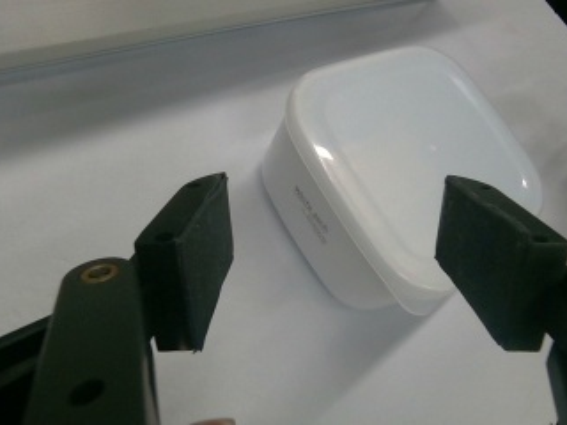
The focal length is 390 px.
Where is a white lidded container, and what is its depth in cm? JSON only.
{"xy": [404, 174], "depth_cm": 16.7}
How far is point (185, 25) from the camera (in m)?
0.219
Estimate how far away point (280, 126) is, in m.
0.174
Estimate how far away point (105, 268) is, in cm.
7.3
